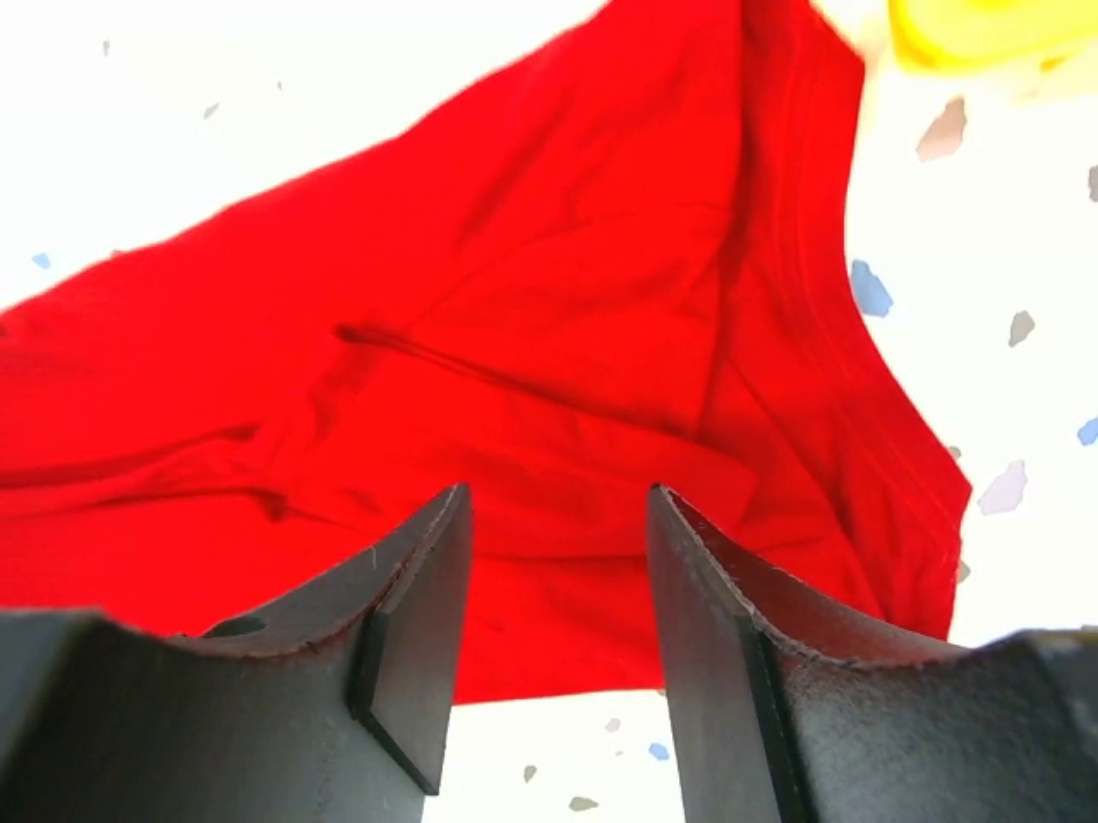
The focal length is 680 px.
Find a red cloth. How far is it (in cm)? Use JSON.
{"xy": [567, 299], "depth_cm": 24.1}
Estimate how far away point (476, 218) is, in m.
0.245
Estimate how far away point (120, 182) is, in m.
0.277
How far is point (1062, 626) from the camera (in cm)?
23.0
